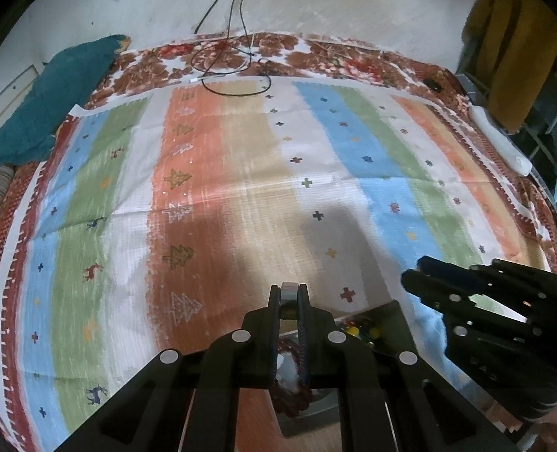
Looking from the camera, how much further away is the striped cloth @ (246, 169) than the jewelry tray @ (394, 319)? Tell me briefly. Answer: Roughly 6.0 in farther from the camera.
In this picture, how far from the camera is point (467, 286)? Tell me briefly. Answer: I'd say 4.6 in.
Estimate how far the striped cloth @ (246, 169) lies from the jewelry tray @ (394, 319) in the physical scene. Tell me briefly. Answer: Best guess: 11.5 in.
